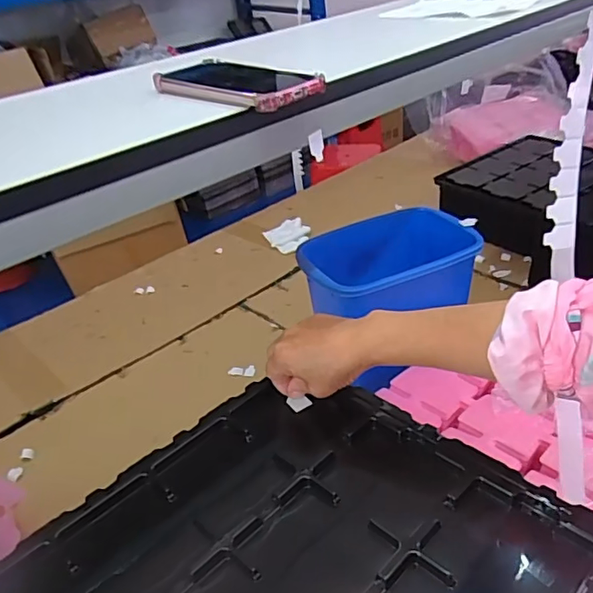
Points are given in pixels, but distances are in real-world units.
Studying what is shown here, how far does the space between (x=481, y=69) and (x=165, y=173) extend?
0.48 metres

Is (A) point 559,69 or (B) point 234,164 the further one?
(A) point 559,69

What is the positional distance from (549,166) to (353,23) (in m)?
0.62

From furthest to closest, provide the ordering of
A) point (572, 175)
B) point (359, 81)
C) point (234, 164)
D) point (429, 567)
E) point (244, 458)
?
1. point (359, 81)
2. point (234, 164)
3. point (244, 458)
4. point (572, 175)
5. point (429, 567)

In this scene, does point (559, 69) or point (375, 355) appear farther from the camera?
point (559, 69)

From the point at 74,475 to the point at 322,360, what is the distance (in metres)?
0.56

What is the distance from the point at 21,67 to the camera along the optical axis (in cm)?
204.8

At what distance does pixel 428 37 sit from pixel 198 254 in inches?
29.53

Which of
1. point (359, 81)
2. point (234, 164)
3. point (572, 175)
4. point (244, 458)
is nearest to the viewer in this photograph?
point (572, 175)

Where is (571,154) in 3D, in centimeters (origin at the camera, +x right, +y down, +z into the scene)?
(20.4, -10.1, 39.1)

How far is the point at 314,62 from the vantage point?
838mm

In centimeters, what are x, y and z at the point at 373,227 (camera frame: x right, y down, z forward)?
(12.3, -9.7, 82.6)

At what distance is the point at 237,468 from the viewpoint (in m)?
0.43

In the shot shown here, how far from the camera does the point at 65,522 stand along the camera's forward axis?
0.38 m

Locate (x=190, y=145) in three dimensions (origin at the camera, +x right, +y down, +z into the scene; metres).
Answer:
(-0.084, -0.116, 0.463)

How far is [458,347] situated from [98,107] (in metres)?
0.54

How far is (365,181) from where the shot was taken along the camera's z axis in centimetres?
159.4

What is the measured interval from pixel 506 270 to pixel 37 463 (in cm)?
93.8

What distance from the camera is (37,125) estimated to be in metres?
0.67

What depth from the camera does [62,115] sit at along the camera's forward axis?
67.9 cm

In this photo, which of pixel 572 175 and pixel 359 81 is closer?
pixel 572 175

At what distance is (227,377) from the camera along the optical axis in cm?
92.5

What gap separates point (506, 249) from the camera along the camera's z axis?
1.14 meters
